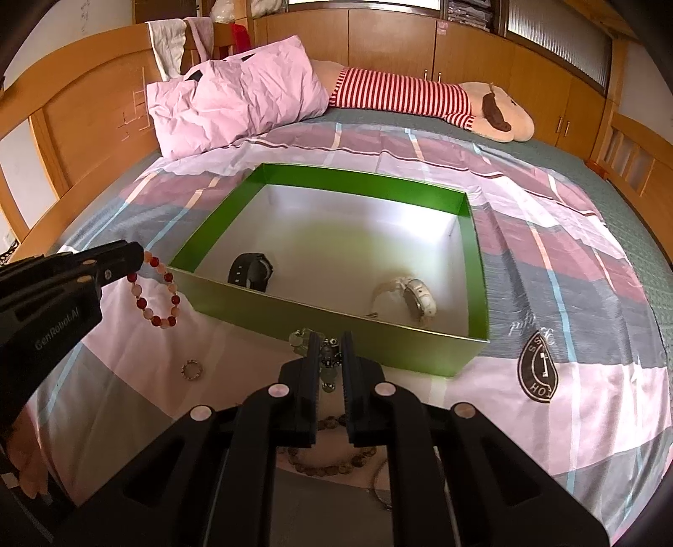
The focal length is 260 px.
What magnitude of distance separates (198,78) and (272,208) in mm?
575

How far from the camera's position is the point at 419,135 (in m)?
0.60

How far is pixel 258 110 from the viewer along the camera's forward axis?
567mm

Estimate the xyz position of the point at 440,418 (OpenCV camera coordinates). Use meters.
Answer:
(0.034, 0.046, 0.068)

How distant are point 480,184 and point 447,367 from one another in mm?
415

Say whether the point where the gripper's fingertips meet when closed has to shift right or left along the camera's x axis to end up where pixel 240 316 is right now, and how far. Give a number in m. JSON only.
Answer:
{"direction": "left", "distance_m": 0.084}

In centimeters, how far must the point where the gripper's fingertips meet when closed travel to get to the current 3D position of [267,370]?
11.4

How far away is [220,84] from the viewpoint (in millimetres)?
491

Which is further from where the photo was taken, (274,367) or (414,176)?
(414,176)

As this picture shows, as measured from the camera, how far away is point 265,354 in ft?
0.74

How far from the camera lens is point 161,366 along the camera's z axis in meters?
0.21

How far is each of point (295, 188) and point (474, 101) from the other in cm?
84.6

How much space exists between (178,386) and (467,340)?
0.25 m

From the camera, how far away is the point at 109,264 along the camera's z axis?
9.8 centimetres

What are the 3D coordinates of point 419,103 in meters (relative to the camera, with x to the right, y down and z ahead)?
(0.323, -0.631, 0.762)

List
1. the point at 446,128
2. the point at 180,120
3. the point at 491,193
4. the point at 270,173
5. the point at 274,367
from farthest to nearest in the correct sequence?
1. the point at 446,128
2. the point at 180,120
3. the point at 491,193
4. the point at 270,173
5. the point at 274,367

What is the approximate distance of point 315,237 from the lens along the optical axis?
0.33 meters

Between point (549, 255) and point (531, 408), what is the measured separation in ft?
0.89

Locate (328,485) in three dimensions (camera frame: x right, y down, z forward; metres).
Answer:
(-0.002, 0.161, 0.149)

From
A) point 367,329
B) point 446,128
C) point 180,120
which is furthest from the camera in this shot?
point 446,128

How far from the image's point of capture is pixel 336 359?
12.3cm

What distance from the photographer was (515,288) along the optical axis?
0.26 metres

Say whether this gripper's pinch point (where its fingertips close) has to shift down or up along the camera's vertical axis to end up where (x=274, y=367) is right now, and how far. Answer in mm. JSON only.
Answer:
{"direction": "down", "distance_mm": 46}

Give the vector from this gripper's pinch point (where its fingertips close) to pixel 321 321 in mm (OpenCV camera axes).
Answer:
(-9, -3, 56)

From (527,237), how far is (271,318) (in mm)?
407

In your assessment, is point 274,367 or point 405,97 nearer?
point 274,367
